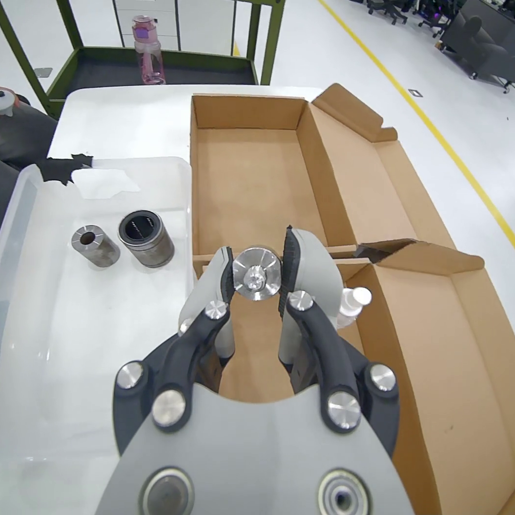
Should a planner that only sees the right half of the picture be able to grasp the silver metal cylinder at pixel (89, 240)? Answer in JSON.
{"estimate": "no"}

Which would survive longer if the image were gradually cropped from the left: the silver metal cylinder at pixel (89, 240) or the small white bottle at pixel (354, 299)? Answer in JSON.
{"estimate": "the small white bottle"}

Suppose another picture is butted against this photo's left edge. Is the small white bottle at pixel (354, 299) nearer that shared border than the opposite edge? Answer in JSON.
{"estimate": "no"}

